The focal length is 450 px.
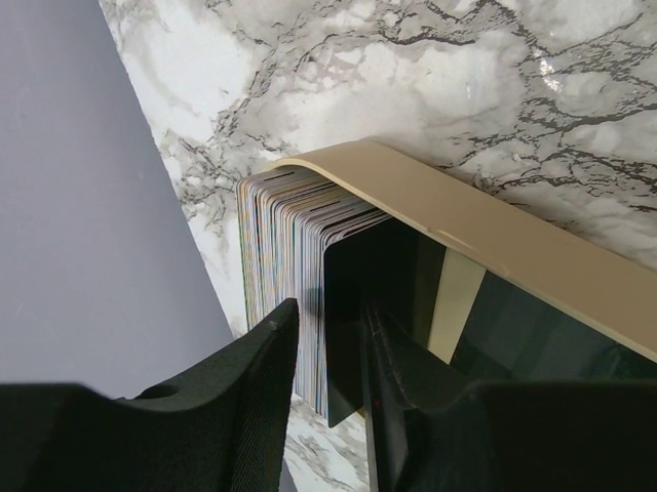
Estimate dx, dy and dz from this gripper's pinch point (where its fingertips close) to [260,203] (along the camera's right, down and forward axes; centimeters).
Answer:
(-2.4, -3.5, 0.6)

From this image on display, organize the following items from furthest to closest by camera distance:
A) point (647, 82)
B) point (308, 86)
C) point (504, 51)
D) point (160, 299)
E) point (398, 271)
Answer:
1. point (160, 299)
2. point (308, 86)
3. point (398, 271)
4. point (504, 51)
5. point (647, 82)

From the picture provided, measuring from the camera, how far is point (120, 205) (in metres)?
0.354

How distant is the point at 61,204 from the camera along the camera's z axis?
33.0 centimetres

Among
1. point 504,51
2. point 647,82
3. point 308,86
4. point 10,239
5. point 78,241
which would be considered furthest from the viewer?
point 78,241

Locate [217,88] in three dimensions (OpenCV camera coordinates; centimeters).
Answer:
(-6.2, -8.7, 25.1)

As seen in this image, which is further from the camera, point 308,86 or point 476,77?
point 308,86

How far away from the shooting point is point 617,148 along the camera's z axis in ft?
0.394

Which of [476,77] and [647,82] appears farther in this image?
[476,77]

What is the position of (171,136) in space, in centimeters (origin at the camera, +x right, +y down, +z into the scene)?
(-10.6, -7.4, 30.9)

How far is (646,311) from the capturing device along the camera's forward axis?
0.106 metres

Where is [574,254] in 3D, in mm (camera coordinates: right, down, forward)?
(71, 3, 124)

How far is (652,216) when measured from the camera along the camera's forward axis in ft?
0.393

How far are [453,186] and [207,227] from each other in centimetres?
21.3

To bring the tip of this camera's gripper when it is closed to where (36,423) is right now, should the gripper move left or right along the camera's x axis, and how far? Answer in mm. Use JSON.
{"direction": "left", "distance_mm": 22}

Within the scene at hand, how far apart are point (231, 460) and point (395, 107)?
0.140 metres

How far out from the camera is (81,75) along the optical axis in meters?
0.343

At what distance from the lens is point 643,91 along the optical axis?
111mm

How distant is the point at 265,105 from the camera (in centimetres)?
22.5

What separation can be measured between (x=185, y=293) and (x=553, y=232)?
31.5cm

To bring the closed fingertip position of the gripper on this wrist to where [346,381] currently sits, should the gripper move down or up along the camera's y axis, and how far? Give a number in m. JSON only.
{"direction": "down", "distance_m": 0.030}

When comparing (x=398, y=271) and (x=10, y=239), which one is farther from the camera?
(x=10, y=239)

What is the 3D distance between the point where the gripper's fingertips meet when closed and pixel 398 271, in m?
0.028

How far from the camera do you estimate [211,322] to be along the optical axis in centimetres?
39.3

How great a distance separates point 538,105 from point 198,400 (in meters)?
0.125

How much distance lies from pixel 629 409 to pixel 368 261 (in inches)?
4.51

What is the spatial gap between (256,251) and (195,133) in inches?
5.92
